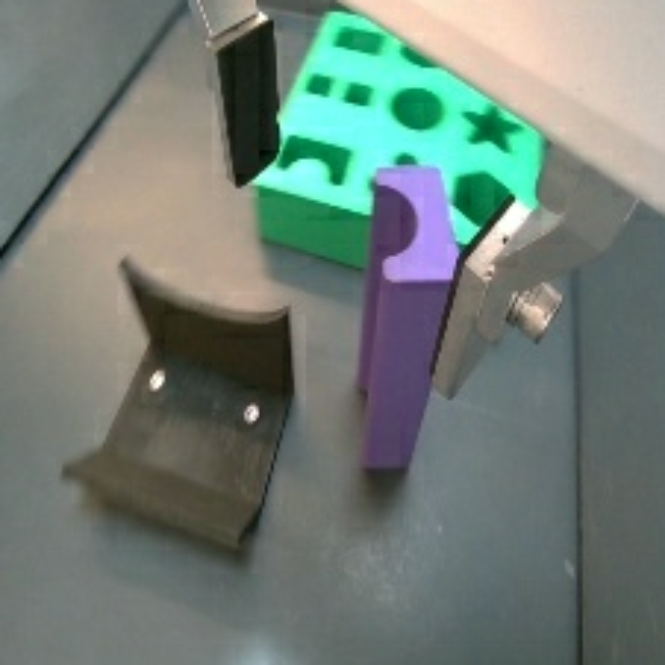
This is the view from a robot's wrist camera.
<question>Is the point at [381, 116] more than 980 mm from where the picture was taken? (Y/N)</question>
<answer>N.</answer>
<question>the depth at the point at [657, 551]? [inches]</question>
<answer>10 in.</answer>
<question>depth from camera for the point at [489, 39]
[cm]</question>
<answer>7 cm.</answer>
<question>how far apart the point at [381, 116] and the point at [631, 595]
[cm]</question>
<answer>33 cm.</answer>
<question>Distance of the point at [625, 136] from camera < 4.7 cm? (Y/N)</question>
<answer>N.</answer>
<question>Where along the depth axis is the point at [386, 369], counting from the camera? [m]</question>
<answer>0.25 m.</answer>
